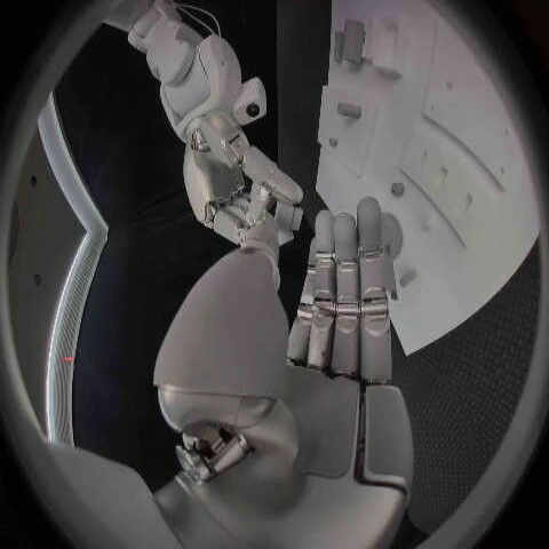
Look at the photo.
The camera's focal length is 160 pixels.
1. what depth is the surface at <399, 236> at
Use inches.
~6.8 inches
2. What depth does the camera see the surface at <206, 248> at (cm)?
~84.3 centimetres
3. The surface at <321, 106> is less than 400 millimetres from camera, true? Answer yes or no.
yes
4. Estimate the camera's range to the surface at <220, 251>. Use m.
~0.832 metres
